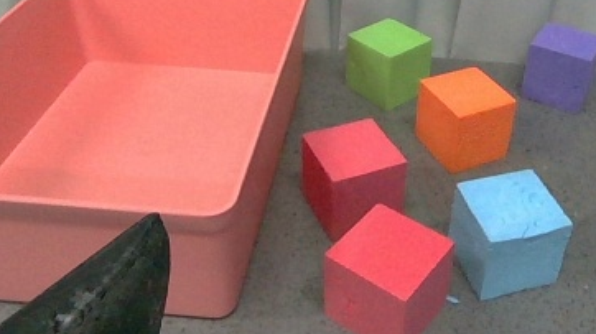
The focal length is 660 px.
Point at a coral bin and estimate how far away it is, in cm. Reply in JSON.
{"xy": [127, 94], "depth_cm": 63.5}
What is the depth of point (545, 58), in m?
0.64
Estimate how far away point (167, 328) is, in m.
0.42
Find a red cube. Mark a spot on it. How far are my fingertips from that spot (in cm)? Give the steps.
Where the fingertips would meet: at (435, 258), depth ~ 10.2 cm
Red cube: at (387, 270), depth ~ 39.1 cm
Forward = object depth - fingertip depth = 39.1 - 10.2 = 28.9 cm
Right of the fingertips ~ -0.3 cm
Down from the fingertips ~ 6.8 cm
Straight-line distance = sqrt(forward**2 + right**2 + down**2) = sqrt(28.9**2 + (-0.3)**2 + 6.8**2) = 29.7 cm
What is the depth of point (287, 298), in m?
0.44
